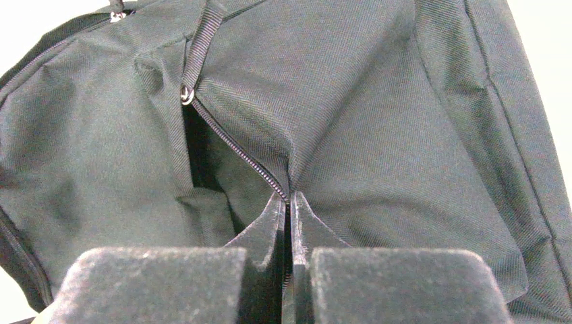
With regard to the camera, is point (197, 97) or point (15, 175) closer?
point (197, 97)

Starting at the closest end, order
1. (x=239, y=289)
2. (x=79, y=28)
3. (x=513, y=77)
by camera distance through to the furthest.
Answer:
1. (x=239, y=289)
2. (x=513, y=77)
3. (x=79, y=28)

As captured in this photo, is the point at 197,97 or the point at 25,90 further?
the point at 25,90

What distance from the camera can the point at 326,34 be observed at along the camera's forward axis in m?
0.180

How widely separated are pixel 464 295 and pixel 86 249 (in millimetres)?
312

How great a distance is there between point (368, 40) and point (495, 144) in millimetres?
110

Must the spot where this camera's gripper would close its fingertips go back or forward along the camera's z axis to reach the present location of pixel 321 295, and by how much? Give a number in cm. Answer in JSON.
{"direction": "back", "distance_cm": 11.8}

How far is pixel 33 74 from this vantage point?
0.739ft

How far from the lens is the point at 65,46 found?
0.740ft

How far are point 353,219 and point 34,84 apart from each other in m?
0.265

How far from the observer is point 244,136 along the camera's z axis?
0.151 meters

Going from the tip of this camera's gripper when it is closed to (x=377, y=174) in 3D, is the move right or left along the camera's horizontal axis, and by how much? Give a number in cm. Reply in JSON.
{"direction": "right", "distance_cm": 6.0}

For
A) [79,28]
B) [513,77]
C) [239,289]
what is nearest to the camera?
[239,289]

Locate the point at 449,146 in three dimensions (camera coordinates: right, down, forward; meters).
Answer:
(0.109, -0.014, 0.200)

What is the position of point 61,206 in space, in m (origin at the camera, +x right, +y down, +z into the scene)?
(-0.204, 0.035, 0.257)

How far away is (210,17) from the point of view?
162 mm

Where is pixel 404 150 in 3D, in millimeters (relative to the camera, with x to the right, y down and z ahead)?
(77, -12, 200)

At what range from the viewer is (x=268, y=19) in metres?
0.181

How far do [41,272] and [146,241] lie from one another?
0.332 feet

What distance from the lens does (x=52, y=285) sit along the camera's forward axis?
0.255 metres

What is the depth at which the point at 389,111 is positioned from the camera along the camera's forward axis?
8.07 inches

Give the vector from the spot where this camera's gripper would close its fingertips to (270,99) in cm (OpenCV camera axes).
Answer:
(-0.9, -5.0, 0.3)

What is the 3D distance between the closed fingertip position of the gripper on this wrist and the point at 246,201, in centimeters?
7.2

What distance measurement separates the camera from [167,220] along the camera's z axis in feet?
0.779

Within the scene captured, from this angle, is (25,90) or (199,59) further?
(25,90)

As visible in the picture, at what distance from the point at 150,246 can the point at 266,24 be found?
19.6 cm

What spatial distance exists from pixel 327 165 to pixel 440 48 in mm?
115
